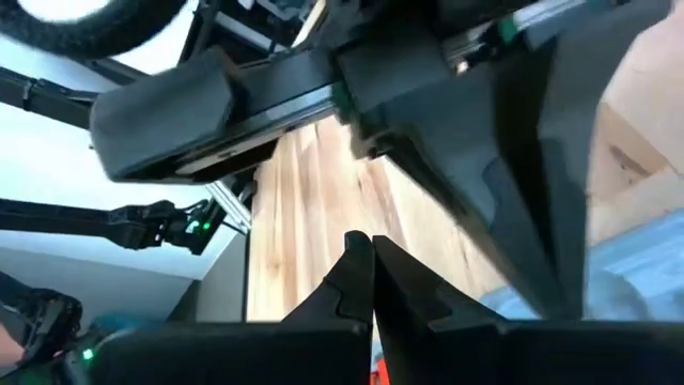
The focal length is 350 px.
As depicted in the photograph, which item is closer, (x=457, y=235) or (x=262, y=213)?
(x=457, y=235)

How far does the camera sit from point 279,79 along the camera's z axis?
0.09m

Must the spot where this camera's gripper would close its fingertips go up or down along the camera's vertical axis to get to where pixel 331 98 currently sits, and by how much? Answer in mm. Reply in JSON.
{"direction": "up", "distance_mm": 44}

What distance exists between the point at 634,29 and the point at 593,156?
3.28 inches

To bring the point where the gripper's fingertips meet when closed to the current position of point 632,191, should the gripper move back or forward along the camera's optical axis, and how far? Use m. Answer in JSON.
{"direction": "forward", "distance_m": 0.025}

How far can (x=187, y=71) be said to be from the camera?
0.265ft

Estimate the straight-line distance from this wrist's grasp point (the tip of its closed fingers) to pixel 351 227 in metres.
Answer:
0.18

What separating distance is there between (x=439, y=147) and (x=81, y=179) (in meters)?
2.94

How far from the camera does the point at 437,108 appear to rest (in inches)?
3.24

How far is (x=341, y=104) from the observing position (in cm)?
9.1

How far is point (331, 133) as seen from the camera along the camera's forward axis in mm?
375

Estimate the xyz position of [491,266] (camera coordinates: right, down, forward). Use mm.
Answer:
(76, 37, 176)

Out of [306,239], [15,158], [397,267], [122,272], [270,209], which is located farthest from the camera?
[122,272]

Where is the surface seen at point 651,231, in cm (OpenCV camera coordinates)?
(10.7, 1.3, 11.9)

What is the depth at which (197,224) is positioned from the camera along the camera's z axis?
2.302 feet

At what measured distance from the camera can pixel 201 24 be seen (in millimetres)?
2365

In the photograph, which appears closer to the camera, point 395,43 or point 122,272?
point 395,43

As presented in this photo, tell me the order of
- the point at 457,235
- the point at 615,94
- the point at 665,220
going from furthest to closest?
the point at 457,235
the point at 615,94
the point at 665,220

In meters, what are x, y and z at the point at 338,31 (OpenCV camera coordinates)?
(-0.001, -0.039, 0.084)

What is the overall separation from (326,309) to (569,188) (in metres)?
0.07

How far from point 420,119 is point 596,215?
0.356 ft

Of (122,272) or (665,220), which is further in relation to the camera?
(122,272)

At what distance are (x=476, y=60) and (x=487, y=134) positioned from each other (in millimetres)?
22

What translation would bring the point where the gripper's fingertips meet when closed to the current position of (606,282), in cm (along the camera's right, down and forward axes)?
(8.6, 1.4, 1.6)

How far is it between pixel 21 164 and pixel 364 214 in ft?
9.48

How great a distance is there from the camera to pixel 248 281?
0.46 meters

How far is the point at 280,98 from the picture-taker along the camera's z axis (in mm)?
93
